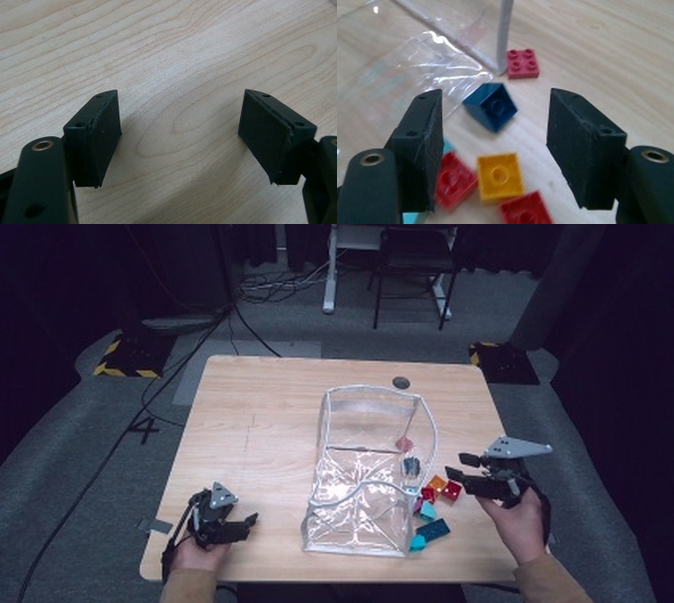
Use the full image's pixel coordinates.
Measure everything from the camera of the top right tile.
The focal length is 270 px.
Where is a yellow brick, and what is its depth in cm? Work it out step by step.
Pixel: (499, 176)
Endpoints: (498, 155), (502, 199)
Span in pixels = sqrt((502 - 498)^2 + (199 - 155)^2) = 44 px
Actual span ≈ 3.2 cm
Depth = focal length * actual span / span in pixels = 270 * 3.2 / 44 = 19.6 cm
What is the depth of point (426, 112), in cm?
8.8
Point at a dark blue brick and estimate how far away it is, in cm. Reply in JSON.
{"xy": [492, 105], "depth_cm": 23.0}
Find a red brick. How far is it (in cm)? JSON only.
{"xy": [452, 180], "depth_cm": 20.0}
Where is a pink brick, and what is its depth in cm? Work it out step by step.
Pixel: (523, 63)
Endpoints: (507, 63), (537, 63)
Span in pixels = 537 - 507 = 30 px
Actual span ≈ 3.0 cm
Depth = focal length * actual span / span in pixels = 270 * 3.0 / 30 = 27.0 cm
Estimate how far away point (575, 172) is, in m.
0.082
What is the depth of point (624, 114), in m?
0.253
